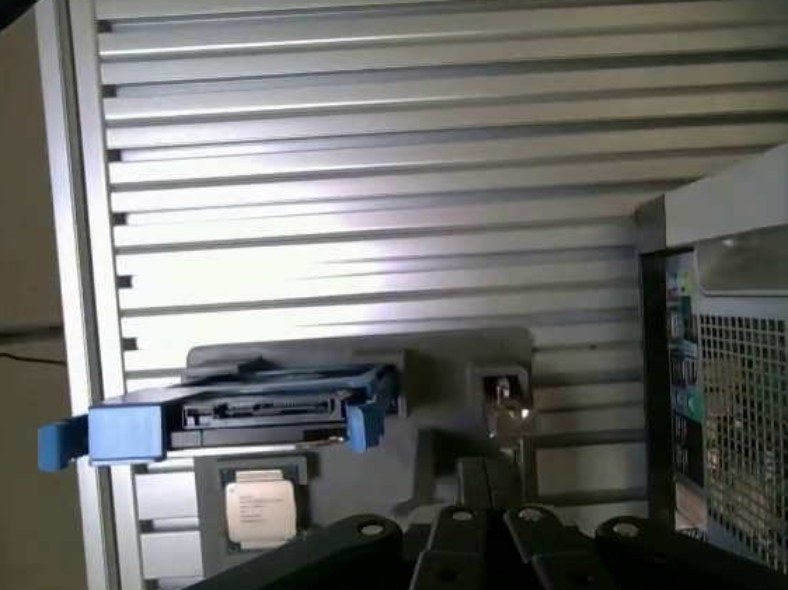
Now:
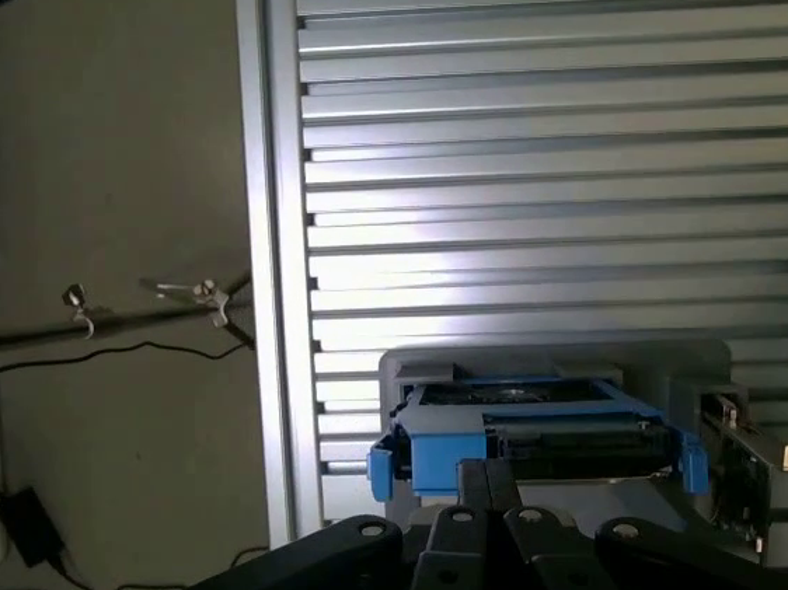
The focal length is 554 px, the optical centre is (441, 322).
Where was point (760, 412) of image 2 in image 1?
[566, 397]
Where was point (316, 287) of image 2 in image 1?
[127, 286]
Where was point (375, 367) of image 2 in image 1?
[184, 363]
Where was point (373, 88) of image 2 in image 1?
[179, 89]
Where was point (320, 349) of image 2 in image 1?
[132, 347]
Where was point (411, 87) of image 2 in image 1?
[216, 88]
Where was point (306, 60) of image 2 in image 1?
[109, 63]
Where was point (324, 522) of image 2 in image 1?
[141, 524]
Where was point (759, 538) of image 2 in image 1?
hidden
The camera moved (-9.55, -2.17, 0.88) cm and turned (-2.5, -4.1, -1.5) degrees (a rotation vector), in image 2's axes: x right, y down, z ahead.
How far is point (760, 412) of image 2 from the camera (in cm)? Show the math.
Match in image 1: (566, 397)
Lens distortion: small
Corrected for the turn = (566, 397) rotated by (2.5, 4.1, 1.5) degrees = (606, 377)
Shift in x = 606 - 760 = -154 px
Pixels from centre = 606 - 441 = 165 px
Depth = (focal length * move right - pixels from centre * move ahead) / shift = (554 * (-9.55) - 165 * 0.88) / (-154) = (-5290.7 - 145.2) / (-154) = -5435.9 / (-154) = 35.3 cm
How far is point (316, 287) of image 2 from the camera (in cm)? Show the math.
Match in image 1: (127, 286)
Lens distortion: small
Corrected for the turn = (127, 286) rotated by (2.5, 4.1, 1.5) degrees = (178, 256)
Shift in x = 178 - 316 = -138 px
Pixels from centre = 178 - 441 = -263 px
Depth = (focal length * move right - pixels from centre * move ahead) / shift = (554 * (-9.55) - (-263) * 0.88) / (-138) = (-5290.7 - (-231.44)) / (-138) = -5059.26 / (-138) = 36.7 cm
